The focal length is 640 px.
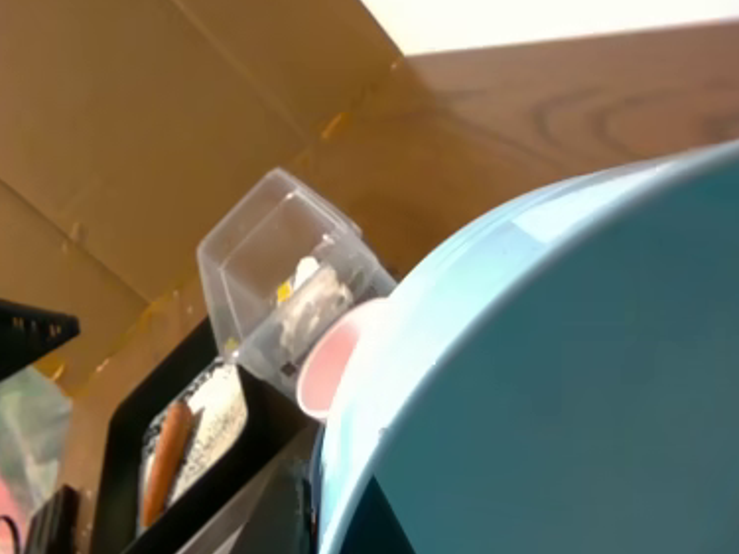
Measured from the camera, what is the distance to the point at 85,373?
1041 millimetres

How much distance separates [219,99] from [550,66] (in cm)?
54.4

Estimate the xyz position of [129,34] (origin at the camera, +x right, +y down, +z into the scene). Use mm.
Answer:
(-362, -365, 927)

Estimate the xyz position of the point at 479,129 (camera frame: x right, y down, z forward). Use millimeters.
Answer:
(109, -149, 660)

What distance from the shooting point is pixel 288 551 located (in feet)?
0.212

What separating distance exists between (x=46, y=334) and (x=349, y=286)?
227mm

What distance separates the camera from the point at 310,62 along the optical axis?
1.028 m

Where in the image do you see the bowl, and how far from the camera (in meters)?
[665, 377], 0.126 meters

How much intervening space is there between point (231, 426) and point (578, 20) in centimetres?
50.8

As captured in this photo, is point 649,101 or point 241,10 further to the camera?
point 241,10

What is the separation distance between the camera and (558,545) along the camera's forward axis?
13.1cm

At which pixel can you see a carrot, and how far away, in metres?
(166, 458), 0.579 metres

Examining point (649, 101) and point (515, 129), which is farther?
point (515, 129)

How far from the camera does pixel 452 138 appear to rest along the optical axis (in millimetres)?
692

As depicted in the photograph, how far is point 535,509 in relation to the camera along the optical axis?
0.421 feet

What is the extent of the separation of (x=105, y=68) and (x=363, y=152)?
0.421 metres

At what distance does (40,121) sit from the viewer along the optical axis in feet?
3.012

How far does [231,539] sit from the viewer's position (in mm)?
453

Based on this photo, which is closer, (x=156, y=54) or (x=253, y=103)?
(x=156, y=54)
